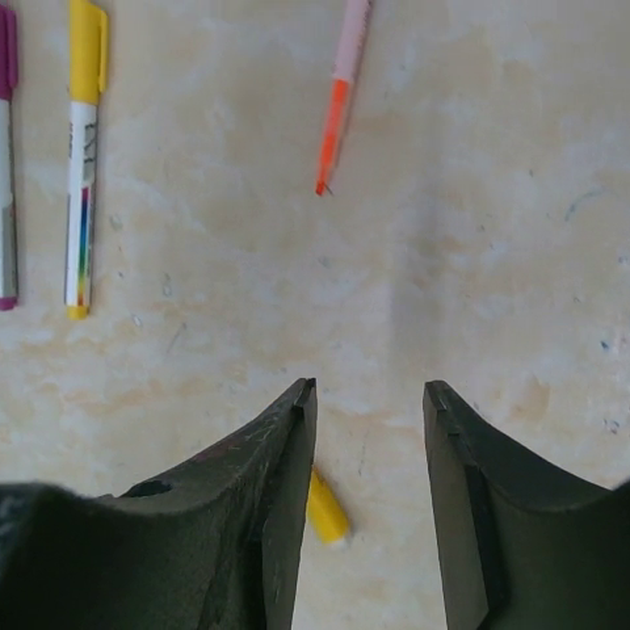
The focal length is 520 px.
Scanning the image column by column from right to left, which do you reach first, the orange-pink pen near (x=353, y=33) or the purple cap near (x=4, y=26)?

the orange-pink pen

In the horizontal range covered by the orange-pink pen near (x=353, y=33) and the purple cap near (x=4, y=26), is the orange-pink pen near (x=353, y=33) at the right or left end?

right

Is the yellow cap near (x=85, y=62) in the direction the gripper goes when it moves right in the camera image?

no

